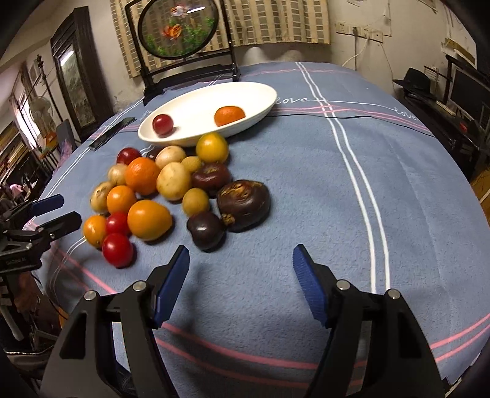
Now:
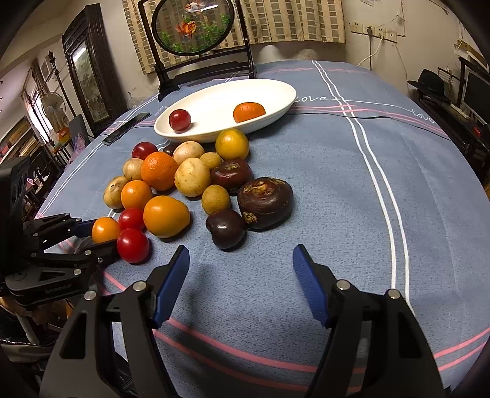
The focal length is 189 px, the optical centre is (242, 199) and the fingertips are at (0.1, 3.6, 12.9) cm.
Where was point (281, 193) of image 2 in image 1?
[257, 194]
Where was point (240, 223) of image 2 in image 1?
[219, 225]
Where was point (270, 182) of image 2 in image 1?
[247, 185]
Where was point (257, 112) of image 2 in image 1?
[237, 115]
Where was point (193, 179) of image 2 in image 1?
[174, 183]
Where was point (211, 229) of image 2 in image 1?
[191, 231]
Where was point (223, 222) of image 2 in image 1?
[202, 224]
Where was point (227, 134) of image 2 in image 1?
[206, 138]
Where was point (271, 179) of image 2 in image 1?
[248, 182]
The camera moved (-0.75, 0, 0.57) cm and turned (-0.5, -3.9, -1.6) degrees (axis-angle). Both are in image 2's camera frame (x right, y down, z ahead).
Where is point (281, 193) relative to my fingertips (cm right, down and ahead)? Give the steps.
Same point in image 1: (257, 194)
Lens distortion: small
Corrected for the turn = (257, 194) rotated by (0.5, 3.9, 1.6) degrees = (270, 193)
Shift in x = 270 - 281 = -11 px
Pixels from centre = 270 - 242 = 28 px
Depth = (focal length * move right - pixels from centre * move ahead) / shift = (189 * (-0.75) - 28 * 0.57) / (-11) = (-141.75 - 15.96) / (-11) = -157.71 / (-11) = 14.3 cm
Right of the camera = (x - centre x) * depth / focal length = (281 - 242) * 14.3 / 189 = 3.0 cm
Down from the camera = (y - centre y) * depth / focal length = (193 - 199) * 14.3 / 189 = -0.5 cm
From the fingertips = (right, down, depth) - fingertips = (3.0, -0.5, 14.3) - (0.1, 3.6, 12.9) = (2.9, -4.1, 1.4) cm
If I closed now, would that point be between the fingertips? no
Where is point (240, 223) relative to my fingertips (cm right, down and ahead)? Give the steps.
Same point in image 1: (219, 225)
Lens distortion: small
Corrected for the turn = (219, 225) rotated by (0.5, 3.9, 1.6) degrees = (231, 223)
Shift in x = 231 - 240 = -9 px, too small to triangulate
Depth by eye ~ 13.8 cm
Right of the camera = (x - centre x) * depth / focal length = (240 - 242) * 13.8 / 189 = -0.1 cm
Down from the camera = (y - centre y) * depth / focal length = (223 - 199) * 13.8 / 189 = 1.8 cm
From the fingertips = (right, down, depth) - fingertips = (-0.1, 1.8, 13.8) - (0.1, 3.6, 12.9) = (-0.2, -1.8, 0.9) cm
If I closed now, would that point be between the fingertips? maybe
